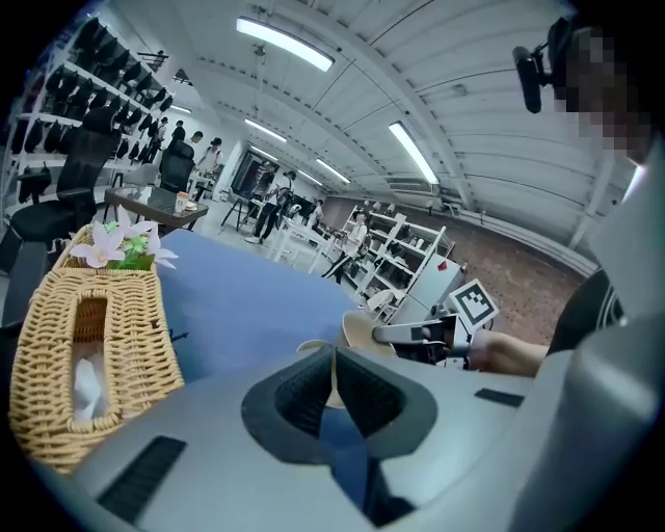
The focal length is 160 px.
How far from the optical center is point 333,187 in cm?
506.5

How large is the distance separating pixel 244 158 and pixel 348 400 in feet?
21.46

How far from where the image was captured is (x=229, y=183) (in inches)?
179.60

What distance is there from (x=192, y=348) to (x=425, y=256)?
118.55 inches

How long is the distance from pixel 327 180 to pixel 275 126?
7.852ft

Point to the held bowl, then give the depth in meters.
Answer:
(358, 331), 0.228 meters

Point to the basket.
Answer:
(84,365)

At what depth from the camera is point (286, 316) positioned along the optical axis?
0.36m

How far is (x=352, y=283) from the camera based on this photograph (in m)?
3.94

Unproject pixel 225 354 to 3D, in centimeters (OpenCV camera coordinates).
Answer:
(-15.6, 13.1, 19.2)

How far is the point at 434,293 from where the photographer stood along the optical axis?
7.224ft

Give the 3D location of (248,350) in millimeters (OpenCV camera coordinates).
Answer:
(-133, 136, 223)

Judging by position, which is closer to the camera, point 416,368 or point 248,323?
point 416,368

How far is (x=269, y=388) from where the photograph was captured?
6.2cm

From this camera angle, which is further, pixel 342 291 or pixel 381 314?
pixel 381 314

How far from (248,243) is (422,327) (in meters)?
3.16

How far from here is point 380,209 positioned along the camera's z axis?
4093 mm

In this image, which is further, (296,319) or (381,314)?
(381,314)

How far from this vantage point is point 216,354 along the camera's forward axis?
0.18 m
